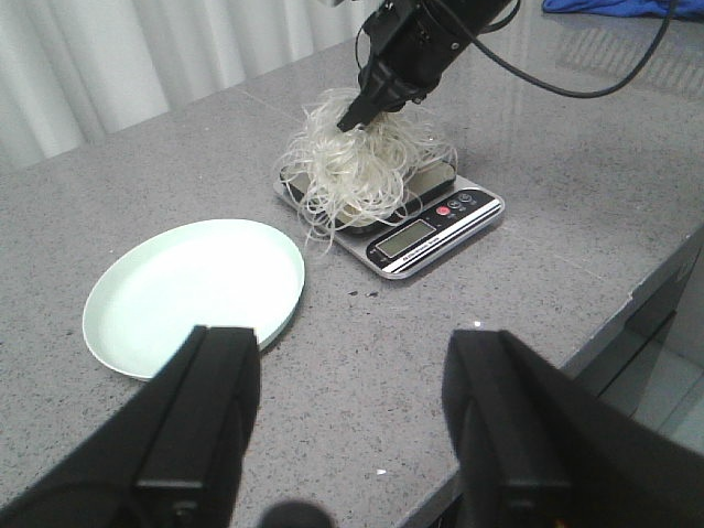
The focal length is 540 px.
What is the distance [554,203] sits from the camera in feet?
1.712

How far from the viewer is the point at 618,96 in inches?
26.24

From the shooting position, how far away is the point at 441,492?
33.5 centimetres

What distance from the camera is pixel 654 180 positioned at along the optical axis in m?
0.532

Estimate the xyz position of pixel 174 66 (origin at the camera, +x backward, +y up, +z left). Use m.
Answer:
(-0.772, 0.284, 0.255)

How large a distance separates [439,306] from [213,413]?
36.3 cm

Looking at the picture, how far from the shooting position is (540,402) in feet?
0.291

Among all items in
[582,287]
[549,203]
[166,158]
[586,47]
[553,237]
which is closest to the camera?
[582,287]

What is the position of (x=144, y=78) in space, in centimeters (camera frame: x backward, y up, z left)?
(-73.3, 25.3, 28.3)

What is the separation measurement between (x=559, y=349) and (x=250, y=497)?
233 millimetres

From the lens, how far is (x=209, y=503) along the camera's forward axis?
0.078m

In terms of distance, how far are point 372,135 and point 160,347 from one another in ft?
0.821

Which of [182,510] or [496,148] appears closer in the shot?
[182,510]

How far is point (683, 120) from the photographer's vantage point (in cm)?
60.7

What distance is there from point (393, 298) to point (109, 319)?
23.5 centimetres

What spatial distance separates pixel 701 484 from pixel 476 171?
53.5 centimetres

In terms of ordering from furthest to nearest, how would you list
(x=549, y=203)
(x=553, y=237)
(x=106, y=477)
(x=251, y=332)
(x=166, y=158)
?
(x=166, y=158) → (x=549, y=203) → (x=553, y=237) → (x=251, y=332) → (x=106, y=477)

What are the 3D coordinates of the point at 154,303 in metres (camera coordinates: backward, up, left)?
(-0.468, -0.034, 0.169)

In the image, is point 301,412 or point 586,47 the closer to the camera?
point 301,412

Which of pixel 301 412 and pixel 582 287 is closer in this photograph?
pixel 301 412

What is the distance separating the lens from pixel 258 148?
66.6 centimetres

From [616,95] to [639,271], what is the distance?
0.324 meters

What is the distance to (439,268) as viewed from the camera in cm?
47.0
